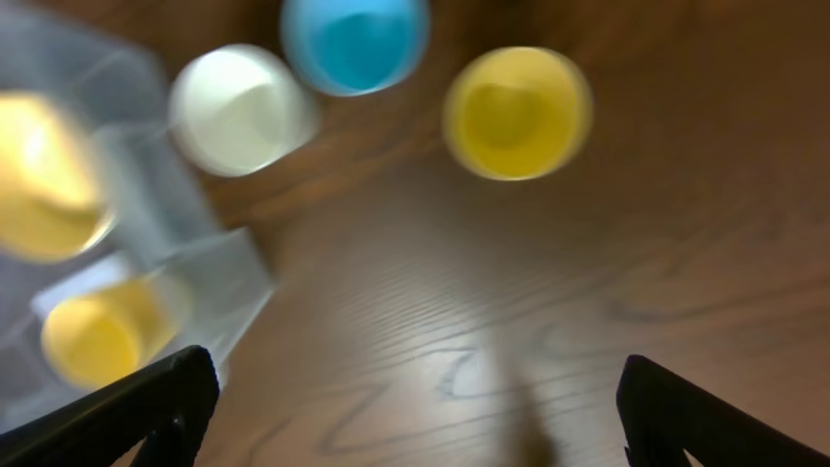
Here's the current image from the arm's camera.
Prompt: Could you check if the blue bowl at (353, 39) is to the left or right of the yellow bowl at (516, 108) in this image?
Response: left

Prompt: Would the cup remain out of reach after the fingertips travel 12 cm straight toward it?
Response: yes

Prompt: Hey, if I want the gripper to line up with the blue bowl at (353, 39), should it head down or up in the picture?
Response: up

